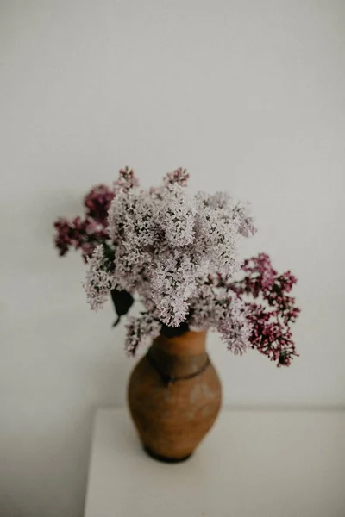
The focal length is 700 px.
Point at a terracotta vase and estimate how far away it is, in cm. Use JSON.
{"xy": [174, 395], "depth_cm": 123.2}
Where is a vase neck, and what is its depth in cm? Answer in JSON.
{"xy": [180, 353], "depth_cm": 123.5}
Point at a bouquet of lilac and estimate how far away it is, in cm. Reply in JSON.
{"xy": [179, 266], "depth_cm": 106.5}
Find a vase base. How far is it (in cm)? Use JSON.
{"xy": [164, 457], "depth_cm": 129.2}
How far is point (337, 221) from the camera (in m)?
1.437
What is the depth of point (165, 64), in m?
1.355
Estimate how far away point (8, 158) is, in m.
1.372
